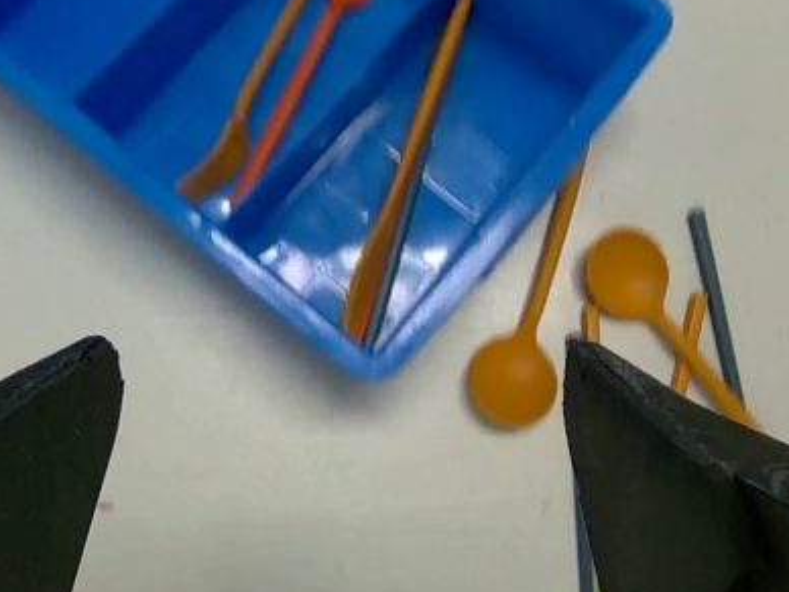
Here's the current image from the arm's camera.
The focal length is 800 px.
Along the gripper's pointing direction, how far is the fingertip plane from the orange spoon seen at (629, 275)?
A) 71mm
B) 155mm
B
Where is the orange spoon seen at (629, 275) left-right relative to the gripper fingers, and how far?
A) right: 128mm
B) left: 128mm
A
